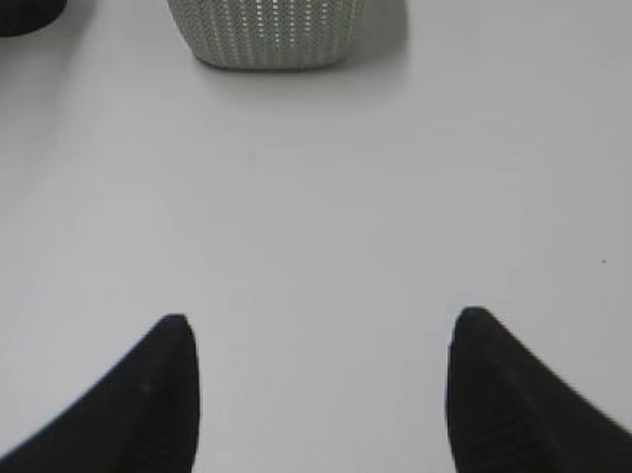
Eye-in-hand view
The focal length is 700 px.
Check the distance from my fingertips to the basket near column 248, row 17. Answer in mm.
~359 mm
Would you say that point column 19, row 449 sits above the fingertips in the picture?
no
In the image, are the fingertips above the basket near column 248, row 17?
no
